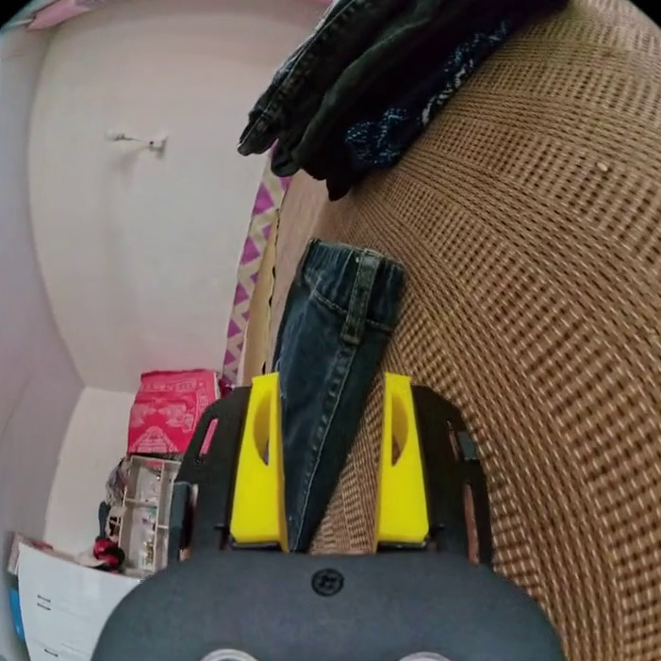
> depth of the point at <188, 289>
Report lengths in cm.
Approximately 235.5 cm.
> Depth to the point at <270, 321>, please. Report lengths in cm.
Approximately 101.3 cm.
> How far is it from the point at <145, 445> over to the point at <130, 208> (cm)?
Approximately 237.5 cm.
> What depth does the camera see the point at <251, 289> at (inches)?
Approximately 96.4 in.
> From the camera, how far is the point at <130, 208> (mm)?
Approximately 1758 mm.
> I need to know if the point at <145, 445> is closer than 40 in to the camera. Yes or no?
No.
